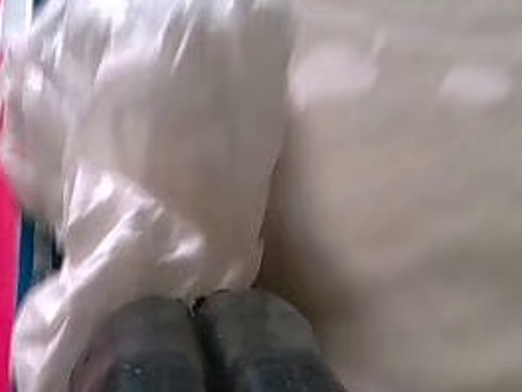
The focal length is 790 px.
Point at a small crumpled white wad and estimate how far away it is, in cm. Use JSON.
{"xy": [159, 113], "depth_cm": 10.8}
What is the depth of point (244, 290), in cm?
11.2
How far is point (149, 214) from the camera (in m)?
0.109
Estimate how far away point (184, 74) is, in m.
0.108
